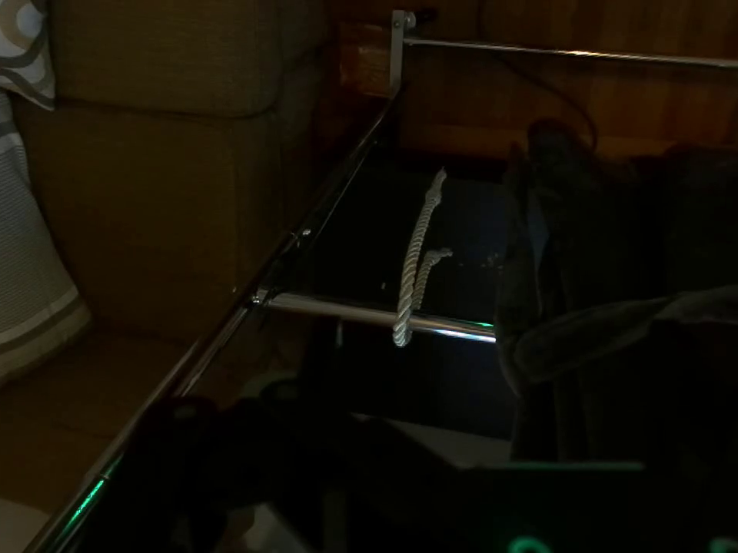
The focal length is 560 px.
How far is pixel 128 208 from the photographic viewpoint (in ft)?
3.410

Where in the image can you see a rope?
[413,266]

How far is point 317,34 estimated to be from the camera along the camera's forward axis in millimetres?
1151

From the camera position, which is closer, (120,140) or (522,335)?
(522,335)

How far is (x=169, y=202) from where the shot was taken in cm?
100.8

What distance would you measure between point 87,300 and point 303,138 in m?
0.565

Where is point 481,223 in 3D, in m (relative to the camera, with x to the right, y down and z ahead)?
(0.174, -0.081, 0.864)

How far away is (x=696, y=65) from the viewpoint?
1089 millimetres

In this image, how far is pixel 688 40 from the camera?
42.74 inches

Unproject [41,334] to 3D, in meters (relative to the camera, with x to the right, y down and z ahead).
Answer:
(-0.664, 0.118, 1.168)

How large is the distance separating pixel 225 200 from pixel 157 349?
432 millimetres

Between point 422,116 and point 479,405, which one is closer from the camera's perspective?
point 479,405

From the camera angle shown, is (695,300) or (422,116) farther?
(422,116)

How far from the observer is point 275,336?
1258 millimetres

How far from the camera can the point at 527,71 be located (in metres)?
1.182

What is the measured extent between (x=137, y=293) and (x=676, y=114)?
1.168m

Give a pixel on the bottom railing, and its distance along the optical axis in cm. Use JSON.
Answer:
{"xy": [337, 308], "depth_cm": 55.2}

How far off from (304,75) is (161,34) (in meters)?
0.330

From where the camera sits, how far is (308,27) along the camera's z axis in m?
1.098
